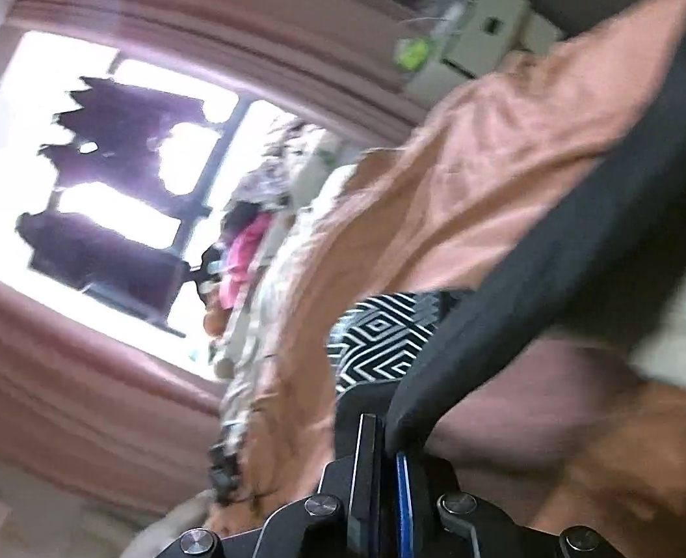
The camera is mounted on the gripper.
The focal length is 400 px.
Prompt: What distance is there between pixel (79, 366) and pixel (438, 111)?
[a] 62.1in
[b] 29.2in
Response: a

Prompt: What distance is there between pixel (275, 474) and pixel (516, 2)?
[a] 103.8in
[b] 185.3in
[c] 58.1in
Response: c

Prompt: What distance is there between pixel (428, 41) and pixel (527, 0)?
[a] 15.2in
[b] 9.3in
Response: a

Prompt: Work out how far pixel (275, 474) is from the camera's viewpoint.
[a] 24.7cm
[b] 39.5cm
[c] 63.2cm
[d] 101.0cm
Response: c

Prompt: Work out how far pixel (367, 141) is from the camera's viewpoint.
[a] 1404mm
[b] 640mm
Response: a

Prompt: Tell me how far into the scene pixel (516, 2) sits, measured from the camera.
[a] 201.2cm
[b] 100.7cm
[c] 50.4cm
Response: b

